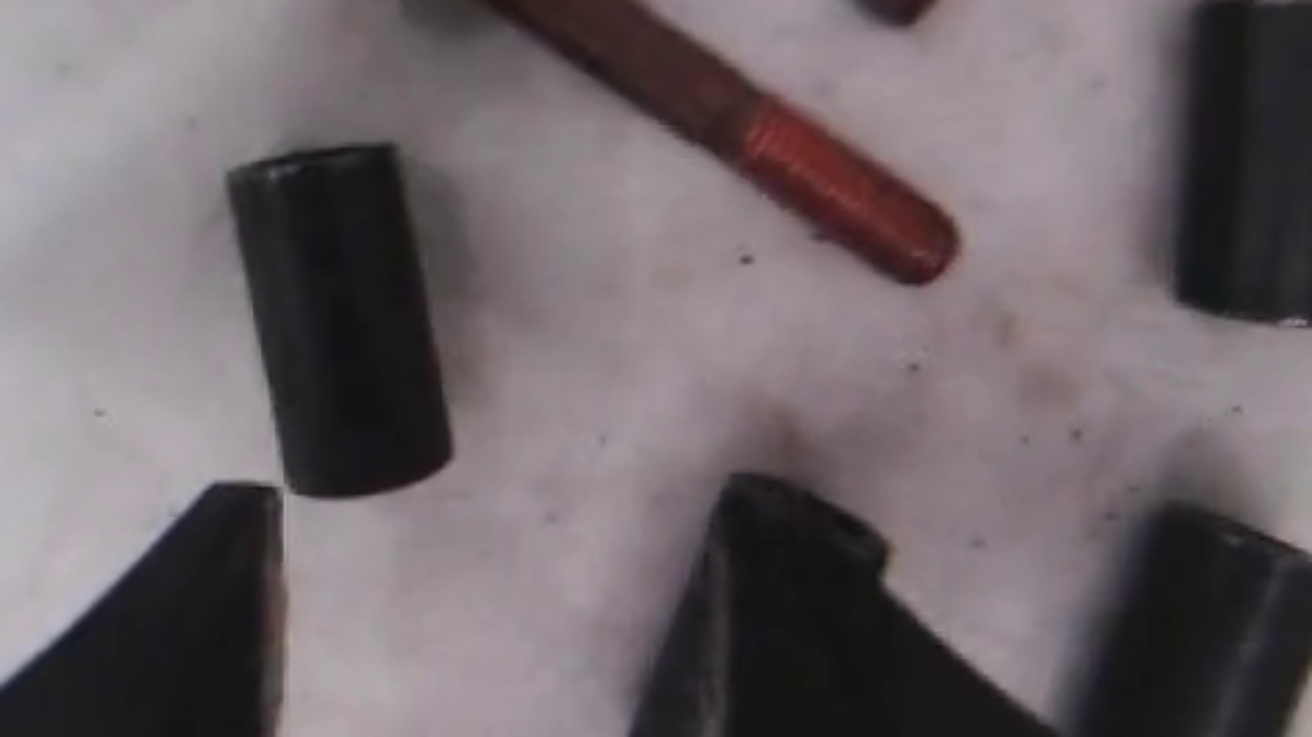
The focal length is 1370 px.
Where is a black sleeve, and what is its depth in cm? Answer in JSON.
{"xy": [340, 312], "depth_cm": 13.6}
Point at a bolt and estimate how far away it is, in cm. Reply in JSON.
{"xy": [640, 43], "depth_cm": 14.3}
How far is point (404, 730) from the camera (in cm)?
15.6
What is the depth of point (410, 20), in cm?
15.0
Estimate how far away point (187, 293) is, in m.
0.15
